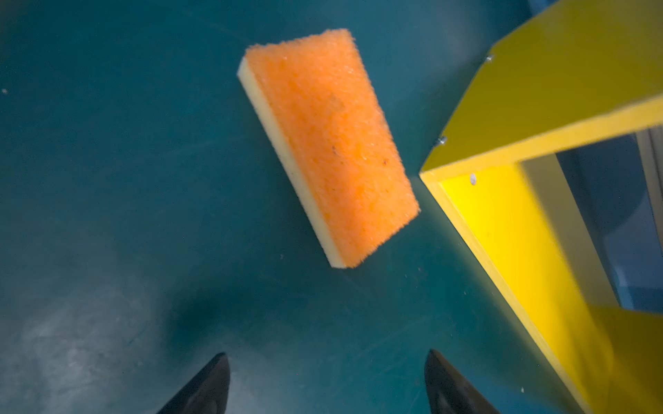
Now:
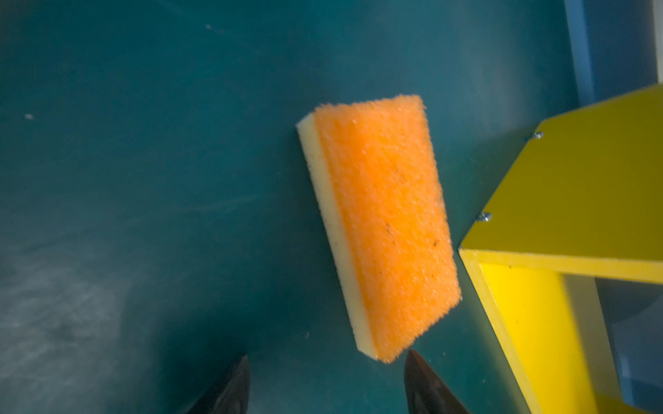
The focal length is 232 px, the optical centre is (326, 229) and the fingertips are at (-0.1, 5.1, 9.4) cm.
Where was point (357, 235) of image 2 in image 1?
[304, 157]
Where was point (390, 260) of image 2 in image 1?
[340, 178]
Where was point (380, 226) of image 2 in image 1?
[326, 148]
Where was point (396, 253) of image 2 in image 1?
[346, 172]
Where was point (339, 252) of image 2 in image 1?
[296, 179]
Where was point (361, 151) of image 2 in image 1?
[295, 84]
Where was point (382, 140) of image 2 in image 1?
[314, 72]
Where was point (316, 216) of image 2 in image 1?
[271, 152]
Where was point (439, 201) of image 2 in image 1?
[382, 123]
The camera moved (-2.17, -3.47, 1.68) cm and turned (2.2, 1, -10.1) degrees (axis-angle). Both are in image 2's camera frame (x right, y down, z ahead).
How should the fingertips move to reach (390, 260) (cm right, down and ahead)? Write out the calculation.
Same point in image 1: (340, 178)
Lens distortion: small, but non-square pixels can throw off triangulation
Estimated depth ~ 11.7 cm
Right of the camera ~ 3.2 cm
Down from the camera ~ 1.4 cm
Offset = (right, down, depth) - fingertips = (3.2, 1.4, 11.7) - (-0.1, 5.1, 9.4) = (3.3, -3.7, 2.3) cm
If I closed now, would that point be between the fingertips? no
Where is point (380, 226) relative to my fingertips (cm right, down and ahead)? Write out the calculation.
Same point in image 1: (326, 148)
Lens distortion: small, but non-square pixels can throw off triangulation
Estimated depth ~ 11.3 cm
Right of the camera = (x - centre x) * depth / focal length = (380 - 326) * 11.3 / 232 = 2.6 cm
Down from the camera = (y - centre y) * depth / focal length = (226 - 229) * 11.3 / 232 = -0.1 cm
Offset = (right, down, depth) - fingertips = (2.6, -0.1, 11.3) - (-0.1, 5.1, 9.4) = (2.7, -5.2, 1.9) cm
If I closed now, would that point be between the fingertips? no
